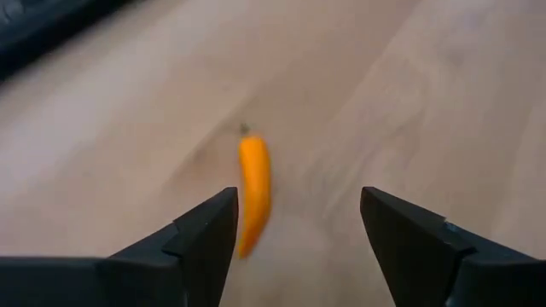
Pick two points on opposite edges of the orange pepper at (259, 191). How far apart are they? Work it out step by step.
Actual size ≈ 1.3 cm
Endpoints: (243, 191), (271, 191)
Apparent size = 271 - 243 = 28 px
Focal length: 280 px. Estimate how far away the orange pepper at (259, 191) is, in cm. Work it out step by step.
Distance = focal length × actual size / apparent size = 280 × 1.3 / 28 = 13.0 cm
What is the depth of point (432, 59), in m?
0.18
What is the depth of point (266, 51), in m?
0.17
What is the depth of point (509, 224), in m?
0.13
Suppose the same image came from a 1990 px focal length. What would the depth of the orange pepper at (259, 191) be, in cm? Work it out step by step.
Distance = focal length × actual size / apparent size = 1990 × 1.3 / 28 = 92.4 cm
